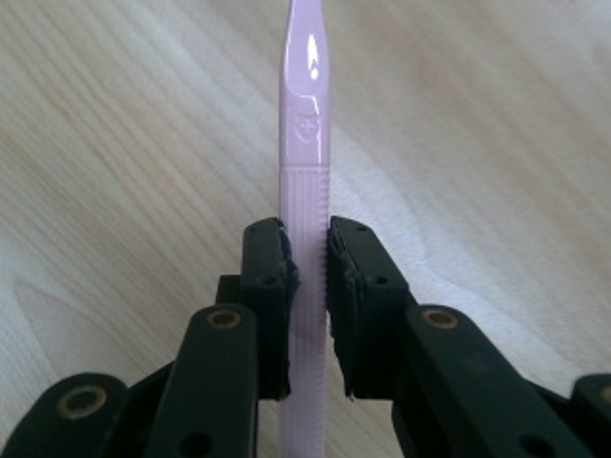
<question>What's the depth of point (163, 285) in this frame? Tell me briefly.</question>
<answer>6.1in.</answer>
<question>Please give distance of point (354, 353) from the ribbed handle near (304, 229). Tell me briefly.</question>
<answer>roughly 1.2in</answer>
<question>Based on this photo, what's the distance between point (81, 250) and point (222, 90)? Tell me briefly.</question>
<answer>Best guess: 3.3in.</answer>
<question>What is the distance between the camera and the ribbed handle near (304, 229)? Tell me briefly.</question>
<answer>Depth: 3.7in.</answer>
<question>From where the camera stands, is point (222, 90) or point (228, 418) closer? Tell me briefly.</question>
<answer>Closer: point (228, 418)</answer>
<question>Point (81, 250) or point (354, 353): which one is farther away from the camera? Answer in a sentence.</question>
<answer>It's point (81, 250).</answer>
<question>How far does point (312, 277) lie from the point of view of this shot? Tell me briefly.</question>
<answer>Maybe 3.8in.</answer>
